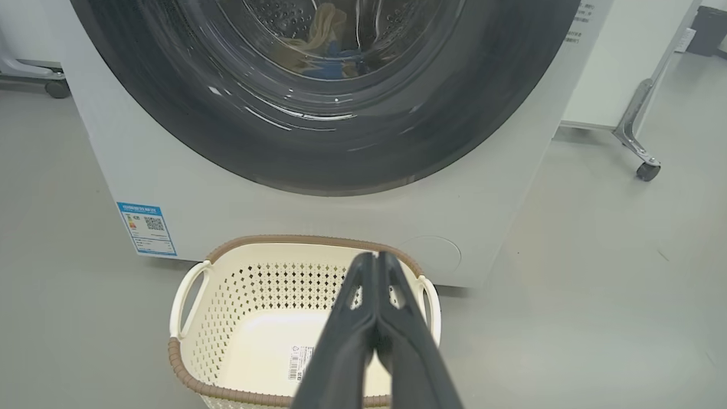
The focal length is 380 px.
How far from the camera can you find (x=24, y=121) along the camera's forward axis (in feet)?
3.420

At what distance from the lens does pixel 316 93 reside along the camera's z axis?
0.467 meters

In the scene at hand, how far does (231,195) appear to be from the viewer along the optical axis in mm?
544

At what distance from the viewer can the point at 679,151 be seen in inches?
49.20

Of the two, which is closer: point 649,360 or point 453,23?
point 453,23

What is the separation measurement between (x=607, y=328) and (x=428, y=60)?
1.867 ft

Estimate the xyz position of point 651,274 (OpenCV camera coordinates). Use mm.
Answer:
(608, 148, 754)

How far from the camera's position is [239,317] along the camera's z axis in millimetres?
573

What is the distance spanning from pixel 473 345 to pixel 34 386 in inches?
24.71

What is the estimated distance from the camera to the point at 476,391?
20.83 inches

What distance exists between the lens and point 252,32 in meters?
0.444

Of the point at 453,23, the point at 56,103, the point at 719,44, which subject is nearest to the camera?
the point at 453,23

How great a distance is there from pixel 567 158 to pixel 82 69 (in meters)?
1.177

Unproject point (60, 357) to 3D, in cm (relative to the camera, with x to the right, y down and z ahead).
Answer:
(-43.1, 21.8, 52.5)

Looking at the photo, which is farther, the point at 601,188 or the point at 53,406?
the point at 601,188

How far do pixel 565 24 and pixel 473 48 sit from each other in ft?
0.278

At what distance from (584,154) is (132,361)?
126.8 cm

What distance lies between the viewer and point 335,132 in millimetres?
446

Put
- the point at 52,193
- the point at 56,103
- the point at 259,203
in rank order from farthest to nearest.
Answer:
the point at 56,103
the point at 52,193
the point at 259,203

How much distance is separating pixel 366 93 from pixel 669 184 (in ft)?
3.595

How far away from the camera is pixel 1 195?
78.7 cm

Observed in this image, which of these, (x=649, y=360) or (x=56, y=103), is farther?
(x=56, y=103)

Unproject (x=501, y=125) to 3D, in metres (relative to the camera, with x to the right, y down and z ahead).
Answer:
(0.151, -0.086, 0.404)
